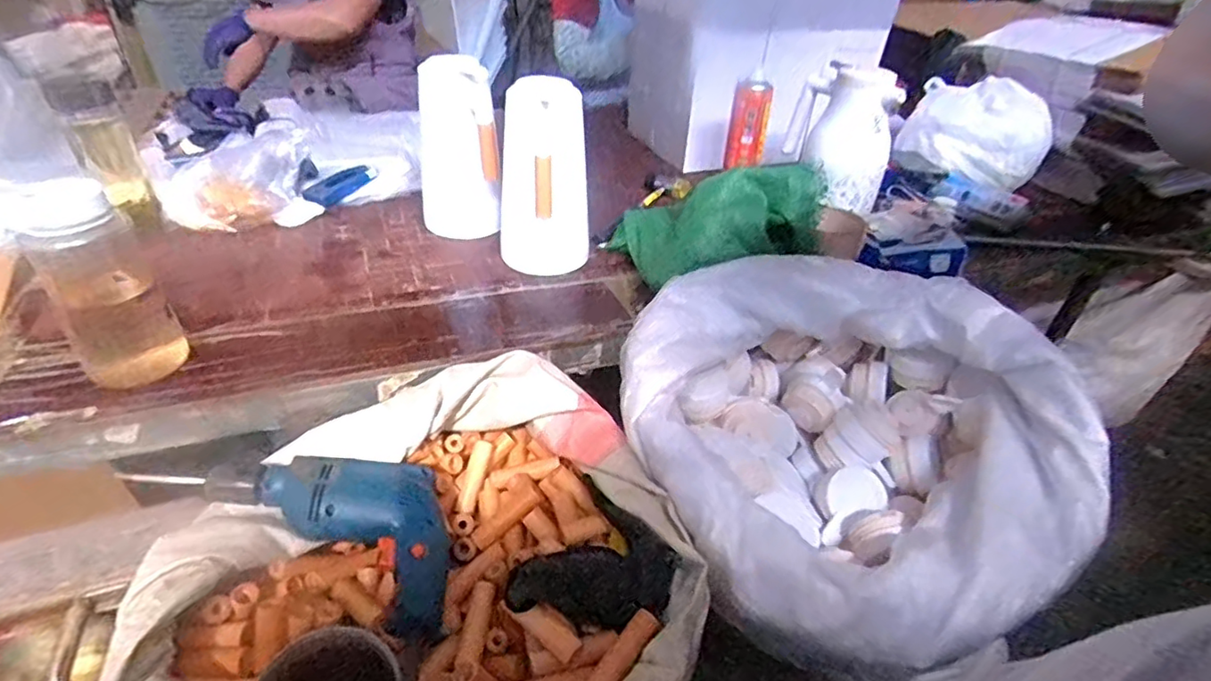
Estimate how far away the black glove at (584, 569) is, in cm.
56.5
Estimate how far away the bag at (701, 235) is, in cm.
86.1
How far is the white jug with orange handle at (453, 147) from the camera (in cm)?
93.3
